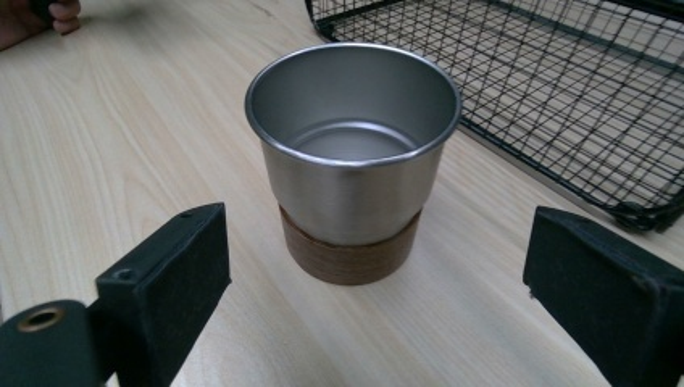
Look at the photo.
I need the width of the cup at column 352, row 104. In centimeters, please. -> 6.9 centimeters
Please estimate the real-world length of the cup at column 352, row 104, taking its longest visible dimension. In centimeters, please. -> 10.5 centimeters
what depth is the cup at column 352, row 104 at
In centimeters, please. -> 17.6 centimeters
